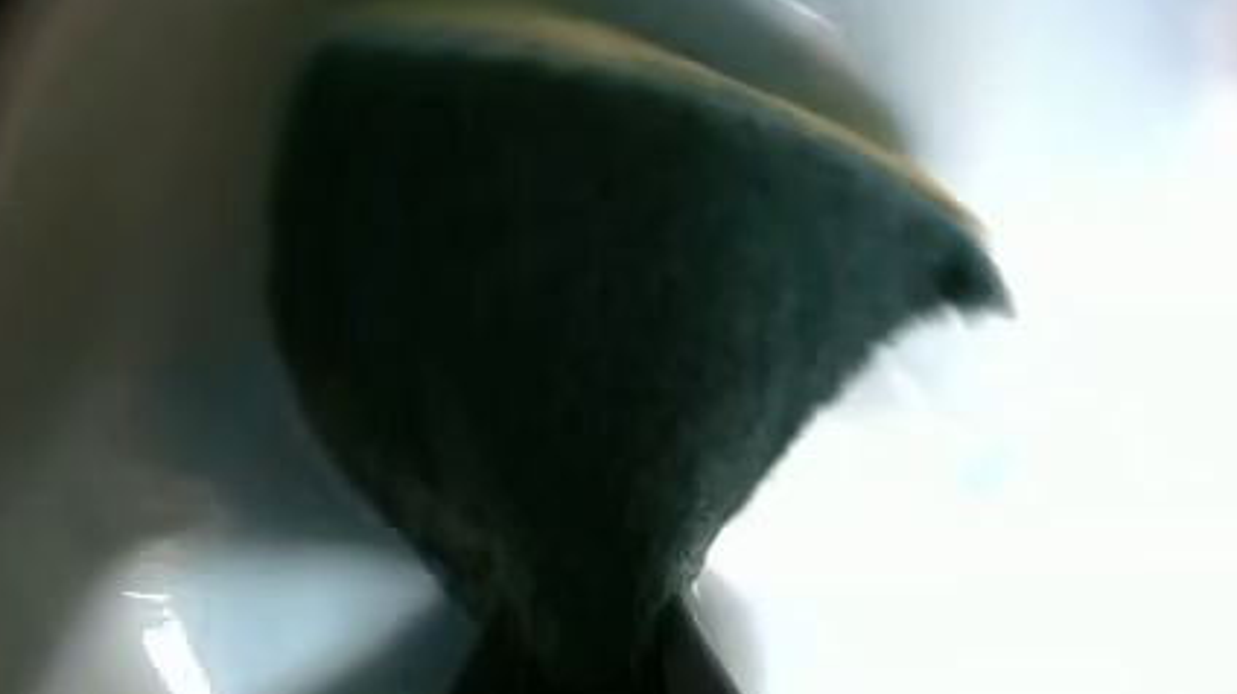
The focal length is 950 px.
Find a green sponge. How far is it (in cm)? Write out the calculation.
Pixel: (605, 258)
Edge pixels: (360, 489), (743, 85)
Apparent span = √((743 − 360)² + (489 − 85)²) = 557 px
Physical span ≈ 5.9 cm
Distance from the camera = focal length × physical span ÷ apparent span = 950 × 5.9 ÷ 557 = 10.1 cm
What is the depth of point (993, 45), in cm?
9.6
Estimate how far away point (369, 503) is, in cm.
10.3
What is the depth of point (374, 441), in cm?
9.9
